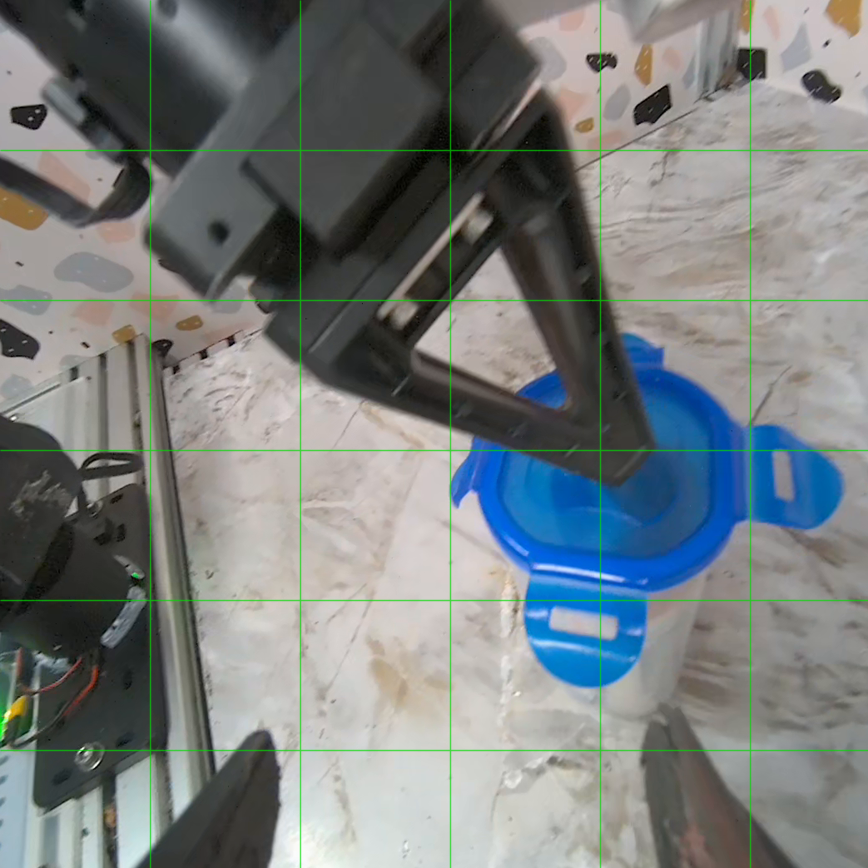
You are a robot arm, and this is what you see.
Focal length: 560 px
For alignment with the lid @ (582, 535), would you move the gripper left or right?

right

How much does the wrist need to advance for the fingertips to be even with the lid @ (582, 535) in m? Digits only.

0.077

